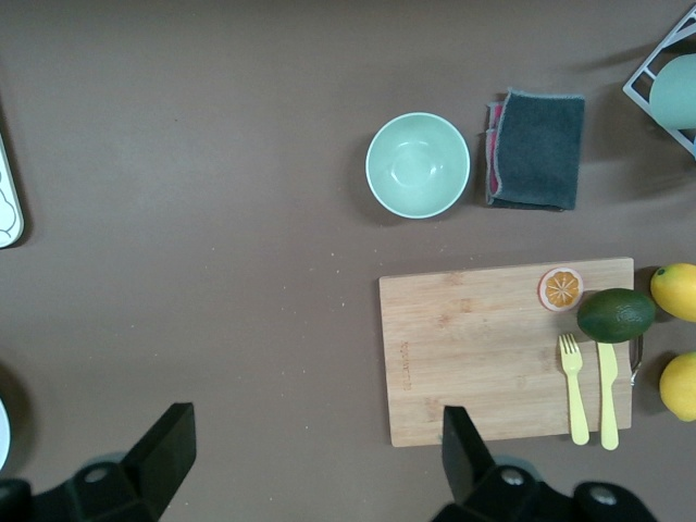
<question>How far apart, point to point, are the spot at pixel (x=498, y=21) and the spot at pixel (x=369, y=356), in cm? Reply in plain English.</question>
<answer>Approximately 45.4 cm.</answer>
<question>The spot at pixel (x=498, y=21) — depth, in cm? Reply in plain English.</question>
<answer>Looks like 50.9 cm.</answer>
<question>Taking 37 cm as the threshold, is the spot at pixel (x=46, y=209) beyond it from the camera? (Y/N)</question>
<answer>Y</answer>
